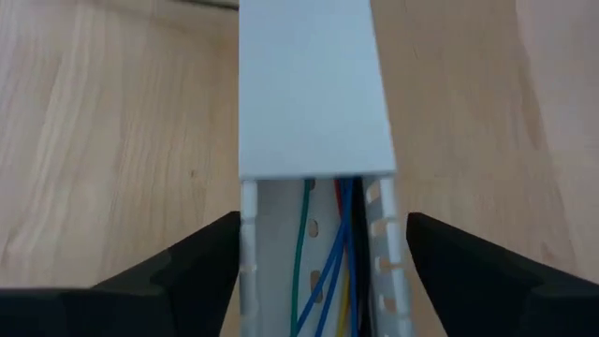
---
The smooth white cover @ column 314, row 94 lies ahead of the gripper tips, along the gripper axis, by 0.6cm.
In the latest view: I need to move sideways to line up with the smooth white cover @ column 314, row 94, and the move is 0.6cm to the left.
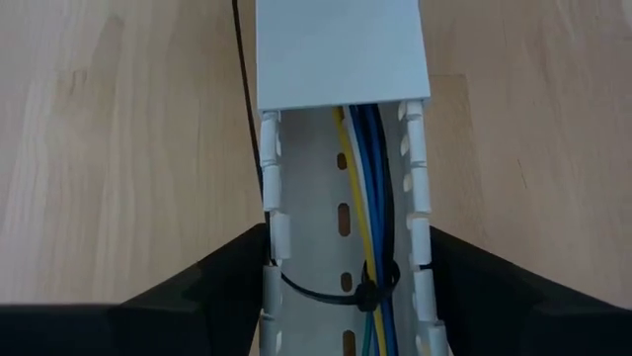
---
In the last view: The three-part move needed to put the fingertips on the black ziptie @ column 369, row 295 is 0.7cm to the right, 1.8cm down and 0.8cm back.
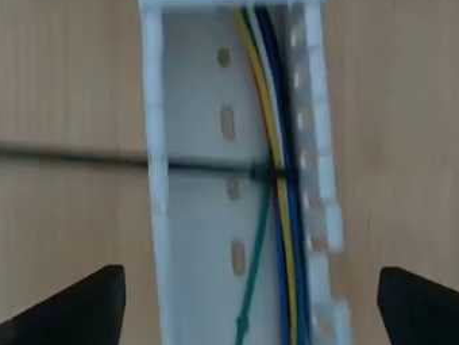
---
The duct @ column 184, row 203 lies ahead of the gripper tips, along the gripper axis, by 5.9cm.
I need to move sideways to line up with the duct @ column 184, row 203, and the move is 2.2cm to the left.
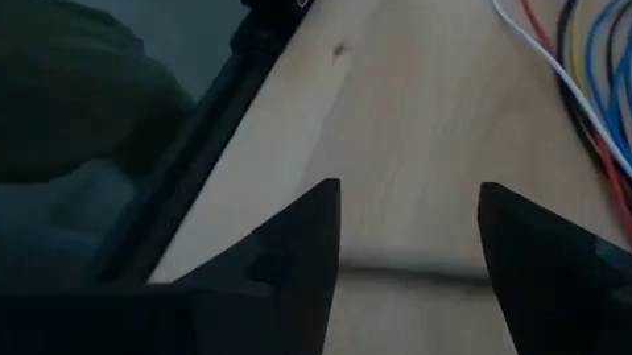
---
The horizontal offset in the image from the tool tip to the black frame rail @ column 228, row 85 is 7.1cm to the left.
